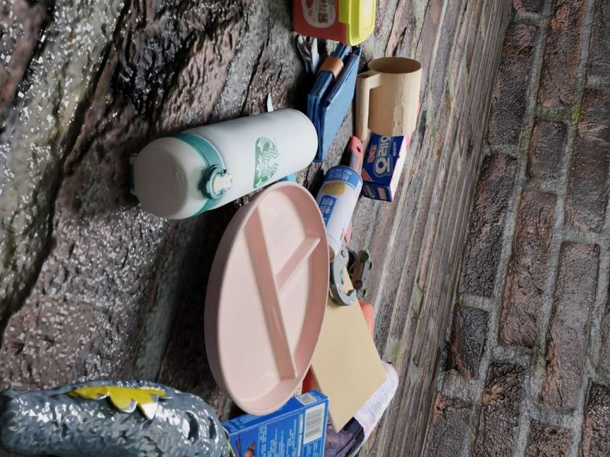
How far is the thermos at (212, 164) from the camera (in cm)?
53.6
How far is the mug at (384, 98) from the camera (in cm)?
97.9
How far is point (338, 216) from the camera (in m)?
0.80
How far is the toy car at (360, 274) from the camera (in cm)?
105.8
